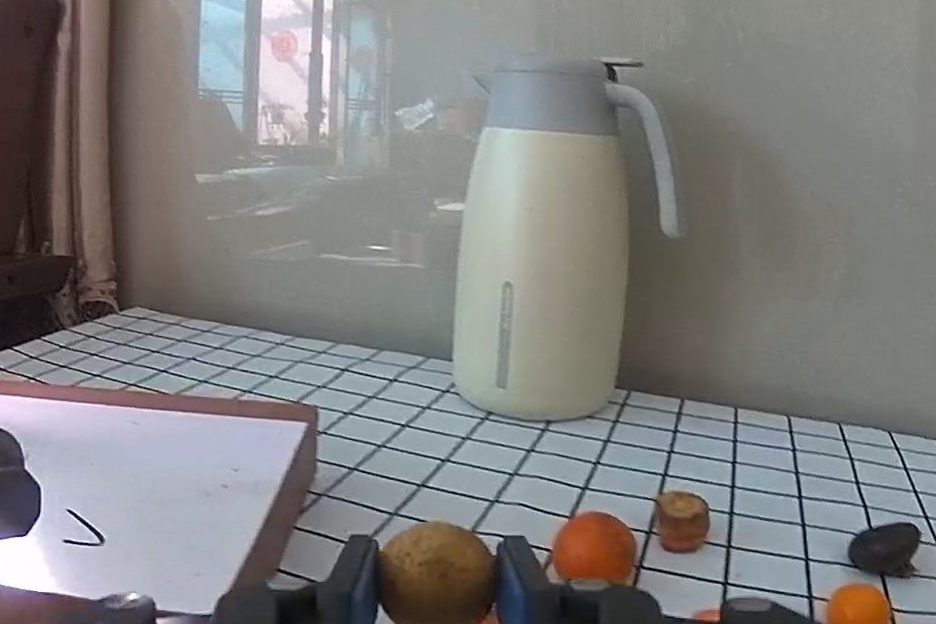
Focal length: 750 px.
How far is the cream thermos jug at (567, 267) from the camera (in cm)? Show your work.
True size ≈ 26.3 cm
Edge pixels: (556, 419), (583, 60)
Size in the image = √((583 − 556)² + (419 − 60)²) = 360 px
Distance from the camera = focal length × true size ÷ size in the image = 750 × 26.3 ÷ 360 = 54.8 cm
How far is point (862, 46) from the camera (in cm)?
50.0
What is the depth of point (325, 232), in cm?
73.9
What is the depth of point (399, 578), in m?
0.127
